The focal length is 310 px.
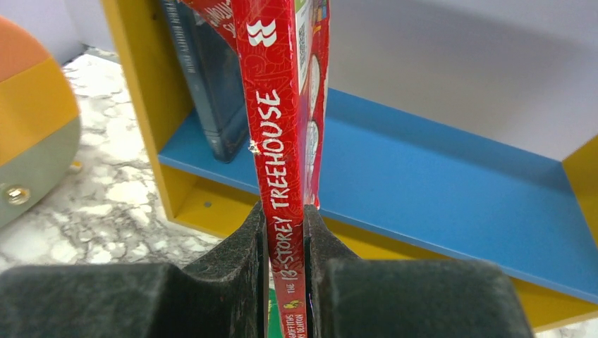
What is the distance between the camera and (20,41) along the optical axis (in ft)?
0.959

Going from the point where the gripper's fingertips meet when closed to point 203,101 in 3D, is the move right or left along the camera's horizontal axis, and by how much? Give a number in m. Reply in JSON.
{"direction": "left", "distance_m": 0.078}

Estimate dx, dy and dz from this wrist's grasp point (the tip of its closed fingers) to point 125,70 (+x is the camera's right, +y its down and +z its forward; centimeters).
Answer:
(-13.0, -9.7, 8.6)

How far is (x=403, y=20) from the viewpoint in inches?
17.05

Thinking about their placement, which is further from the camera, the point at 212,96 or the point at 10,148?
the point at 10,148

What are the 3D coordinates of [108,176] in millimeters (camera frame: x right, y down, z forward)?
(-283, 8, 444)

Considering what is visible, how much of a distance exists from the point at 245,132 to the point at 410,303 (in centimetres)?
31.4

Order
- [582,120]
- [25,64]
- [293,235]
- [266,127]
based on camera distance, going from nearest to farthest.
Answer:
[266,127], [293,235], [25,64], [582,120]

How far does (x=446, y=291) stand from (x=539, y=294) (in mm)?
491

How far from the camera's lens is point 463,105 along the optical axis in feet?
1.645

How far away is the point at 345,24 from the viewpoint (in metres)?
0.459

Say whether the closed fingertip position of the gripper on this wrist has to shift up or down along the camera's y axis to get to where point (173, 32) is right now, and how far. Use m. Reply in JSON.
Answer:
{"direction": "up", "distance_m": 0.120}

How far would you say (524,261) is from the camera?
0.312 m

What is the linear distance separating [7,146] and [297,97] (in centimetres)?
38.1

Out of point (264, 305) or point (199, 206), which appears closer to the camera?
point (264, 305)

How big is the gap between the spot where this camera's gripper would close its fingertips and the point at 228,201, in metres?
0.309

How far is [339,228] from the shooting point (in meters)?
0.448

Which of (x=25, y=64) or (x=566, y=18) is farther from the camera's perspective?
(x=566, y=18)

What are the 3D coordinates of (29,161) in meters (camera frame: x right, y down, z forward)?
(-0.311, -0.011, 0.346)

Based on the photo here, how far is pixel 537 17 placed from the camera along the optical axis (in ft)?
1.281

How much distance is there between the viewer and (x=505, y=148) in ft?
1.385

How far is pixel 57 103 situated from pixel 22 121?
40mm

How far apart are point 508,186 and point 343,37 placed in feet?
1.023

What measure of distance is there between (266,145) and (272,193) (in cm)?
2.0

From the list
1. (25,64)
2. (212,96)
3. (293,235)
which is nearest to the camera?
(293,235)

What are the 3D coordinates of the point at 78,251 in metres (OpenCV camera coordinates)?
(-0.274, 0.099, 0.372)

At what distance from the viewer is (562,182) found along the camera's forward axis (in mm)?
401
